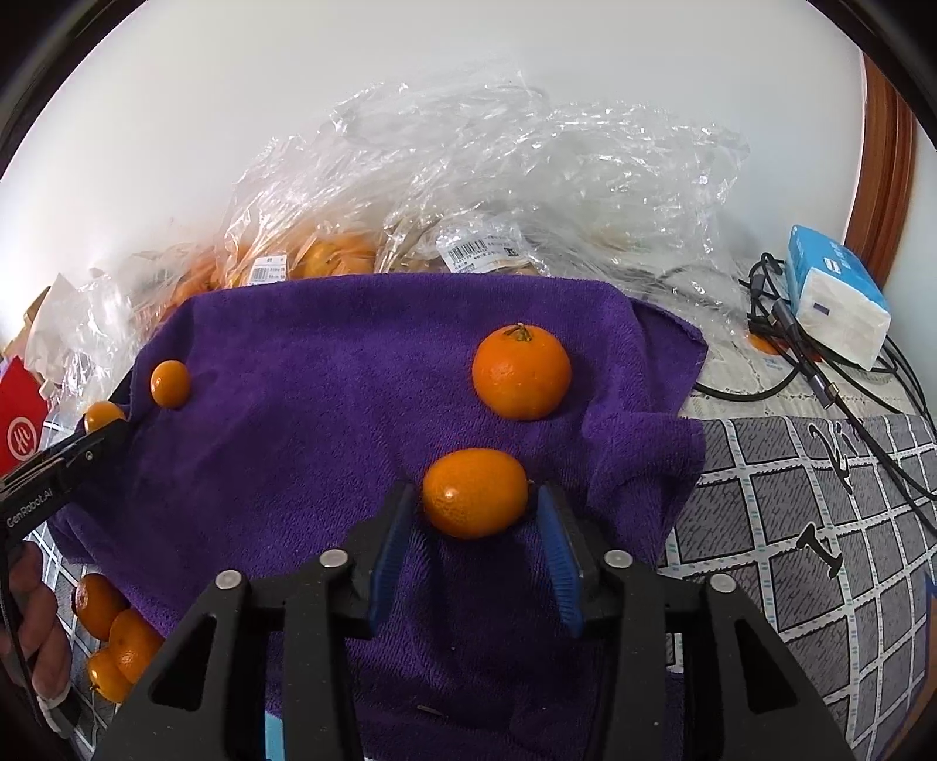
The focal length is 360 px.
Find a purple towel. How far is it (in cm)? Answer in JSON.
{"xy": [333, 389], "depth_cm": 18.4}
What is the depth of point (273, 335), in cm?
21.8
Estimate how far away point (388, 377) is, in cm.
18.4
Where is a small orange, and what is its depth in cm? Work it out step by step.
Position in the image: (522, 371)
Opposite edges: (486, 337), (556, 407)
Apparent size = √((556 − 486)² + (407 − 337)²) = 99 px
Real size ≈ 4.1 cm
Distance from the camera = focal length × real size ÷ apparent size = 360 × 4.1 ÷ 99 = 14.9 cm
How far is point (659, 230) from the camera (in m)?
0.22
